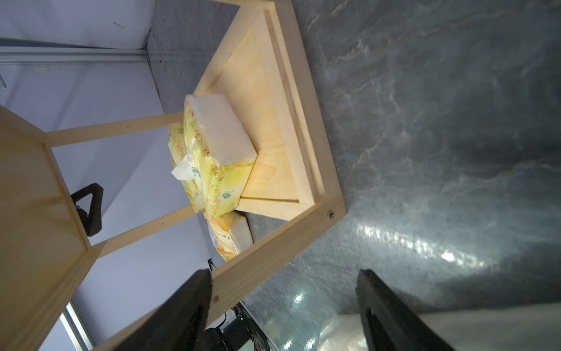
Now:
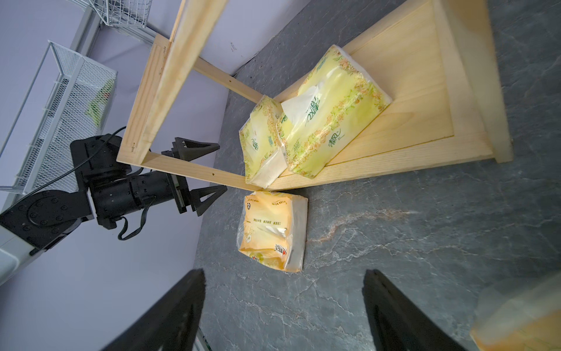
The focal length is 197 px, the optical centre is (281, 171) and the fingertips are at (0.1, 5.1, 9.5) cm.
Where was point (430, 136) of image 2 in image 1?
[288, 196]
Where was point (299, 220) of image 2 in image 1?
[239, 237]
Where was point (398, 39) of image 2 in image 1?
[245, 74]
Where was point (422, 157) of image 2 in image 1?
[288, 214]
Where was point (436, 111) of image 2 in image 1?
[287, 173]
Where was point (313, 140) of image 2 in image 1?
[210, 204]
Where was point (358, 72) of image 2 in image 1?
[209, 153]
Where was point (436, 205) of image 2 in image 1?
[311, 249]
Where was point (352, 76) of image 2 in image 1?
[205, 157]
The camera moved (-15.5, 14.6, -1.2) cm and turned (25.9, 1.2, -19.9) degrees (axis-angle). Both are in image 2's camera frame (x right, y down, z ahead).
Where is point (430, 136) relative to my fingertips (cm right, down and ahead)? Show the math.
Same point in image 1: (288, 196)
Lens distortion: small
Corrected for the turn = (288, 196) rotated by (-25.9, -1.2, 19.9) degrees = (257, 298)
Disparity in x = 257 - 430 = -173 px
Pixels from centre = 257 - 281 = -24 px
Depth = (focal length * move right - pixels from centre * move ahead) / disparity = (197 * (-15.5) - (-24) * (-1.2)) / (-173) = (-3053.5 - 28.8) / (-173) = -3082.3 / (-173) = 17.8 cm
Right of the camera: about 13.5 cm
Down from the camera: about -2.9 cm
Offset = (right, down, depth) - fingertips = (13.5, -2.9, 17.8) - (0.1, 5.1, 9.5) = (13.4, -8.0, 8.3) cm
Between the fingers? no
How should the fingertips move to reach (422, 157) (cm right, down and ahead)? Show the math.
Same point in image 1: (288, 214)
Lens distortion: small
Corrected for the turn = (288, 214) rotated by (-25.9, -1.2, 19.9) degrees = (248, 323)
Disparity in x = 248 - 422 = -174 px
Pixels from centre = 248 - 281 = -33 px
Depth = (focal length * move right - pixels from centre * move ahead) / disparity = (197 * (-15.5) - (-33) * (-1.2)) / (-174) = (-3053.5 - 39.6) / (-174) = -3093.1 / (-174) = 17.8 cm
Right of the camera: about 12.8 cm
Down from the camera: about -1.1 cm
Offset = (right, down, depth) - fingertips = (12.8, -1.1, 17.8) - (0.1, 5.1, 9.5) = (12.7, -6.2, 8.3) cm
Between the fingers? no
